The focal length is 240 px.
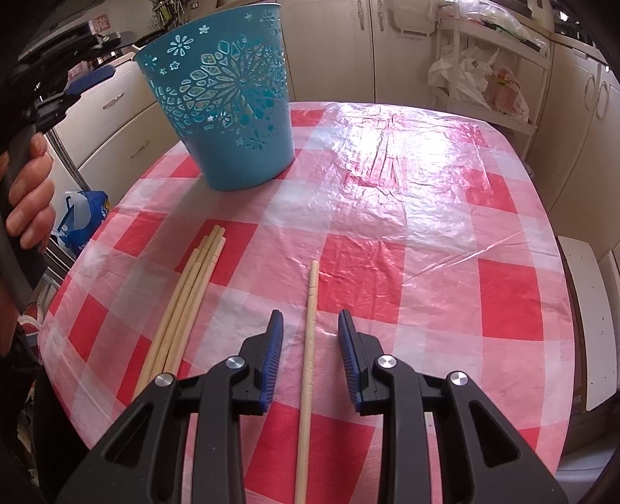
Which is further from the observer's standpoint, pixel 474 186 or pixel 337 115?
pixel 337 115

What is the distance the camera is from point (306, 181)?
0.206 meters

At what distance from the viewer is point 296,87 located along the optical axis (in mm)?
890

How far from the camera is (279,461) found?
0.089 metres

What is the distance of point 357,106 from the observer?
0.967 ft

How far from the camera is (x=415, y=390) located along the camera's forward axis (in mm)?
62

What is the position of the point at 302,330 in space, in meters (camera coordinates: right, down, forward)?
(-0.005, 0.040, 0.131)

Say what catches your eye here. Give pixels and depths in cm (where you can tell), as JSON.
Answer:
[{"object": "single chopstick", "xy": [312, 287], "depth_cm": 14.5}, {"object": "white bench", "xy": [593, 310]}, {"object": "teal cut-out basket", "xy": [229, 109], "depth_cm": 14.1}, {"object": "red-and-white checked tablecloth", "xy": [426, 233], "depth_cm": 15.7}, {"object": "blue bag", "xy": [81, 217]}]

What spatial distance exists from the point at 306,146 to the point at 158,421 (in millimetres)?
263

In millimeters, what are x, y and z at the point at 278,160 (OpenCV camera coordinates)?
(-31, -91, 206)

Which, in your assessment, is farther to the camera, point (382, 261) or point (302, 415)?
point (382, 261)

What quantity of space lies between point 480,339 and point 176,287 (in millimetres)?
206

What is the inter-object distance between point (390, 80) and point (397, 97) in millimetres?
80

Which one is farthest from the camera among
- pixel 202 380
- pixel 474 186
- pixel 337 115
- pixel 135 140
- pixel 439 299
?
pixel 135 140

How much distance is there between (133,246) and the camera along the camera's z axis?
7.54 inches

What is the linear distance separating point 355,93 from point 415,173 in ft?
2.976

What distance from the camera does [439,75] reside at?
499 millimetres

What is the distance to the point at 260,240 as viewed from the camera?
174 mm
